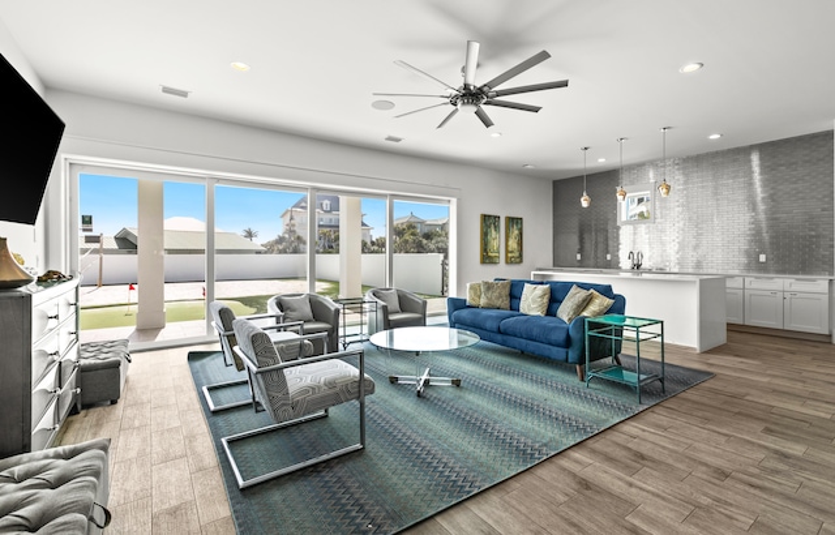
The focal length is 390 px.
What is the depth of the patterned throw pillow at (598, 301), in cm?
421.5
